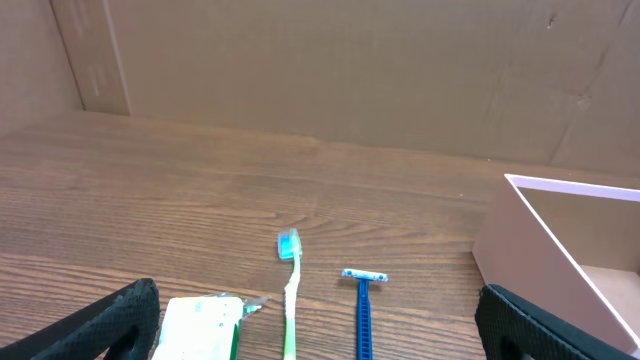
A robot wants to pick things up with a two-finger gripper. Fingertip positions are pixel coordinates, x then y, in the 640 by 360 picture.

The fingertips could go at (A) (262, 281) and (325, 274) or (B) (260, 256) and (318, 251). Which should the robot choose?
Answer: B

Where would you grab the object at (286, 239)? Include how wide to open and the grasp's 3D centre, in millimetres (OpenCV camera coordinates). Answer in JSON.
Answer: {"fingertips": [[268, 254], [310, 252]], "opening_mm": 44, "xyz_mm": [-33, 76, 343]}

